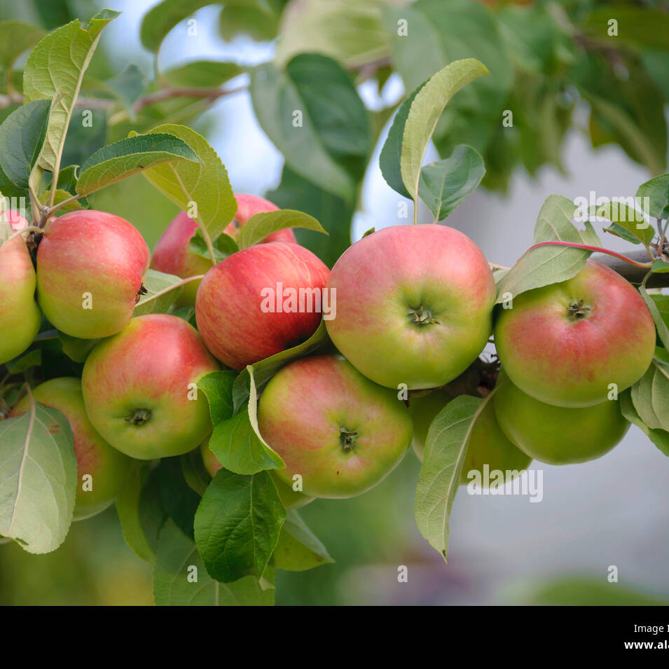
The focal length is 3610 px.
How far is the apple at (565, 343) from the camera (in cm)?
149.3
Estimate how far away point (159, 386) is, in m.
1.525
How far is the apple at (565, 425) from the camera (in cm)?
151.7
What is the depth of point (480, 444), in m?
1.554
